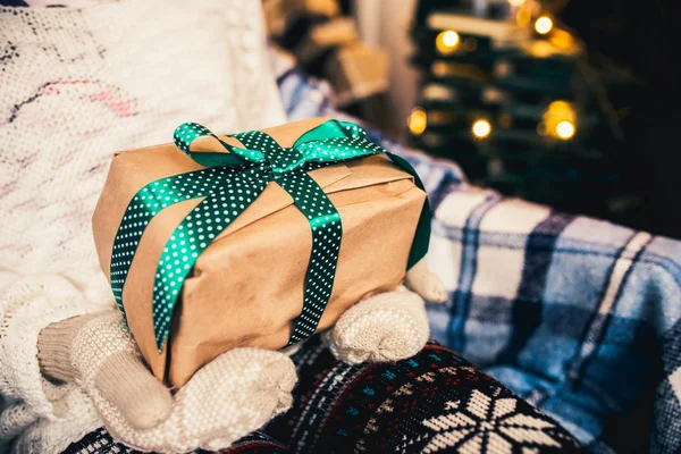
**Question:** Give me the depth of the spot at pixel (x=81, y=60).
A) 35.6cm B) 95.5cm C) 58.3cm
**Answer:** C

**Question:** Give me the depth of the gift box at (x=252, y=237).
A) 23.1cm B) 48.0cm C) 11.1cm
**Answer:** B

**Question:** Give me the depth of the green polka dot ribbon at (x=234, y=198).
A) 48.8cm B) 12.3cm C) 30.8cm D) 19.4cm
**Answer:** A

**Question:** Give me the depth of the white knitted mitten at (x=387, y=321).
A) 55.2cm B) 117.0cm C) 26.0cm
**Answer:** A

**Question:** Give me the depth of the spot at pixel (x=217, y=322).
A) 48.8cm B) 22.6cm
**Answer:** A

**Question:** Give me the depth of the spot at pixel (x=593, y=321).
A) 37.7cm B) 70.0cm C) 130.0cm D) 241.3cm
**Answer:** B

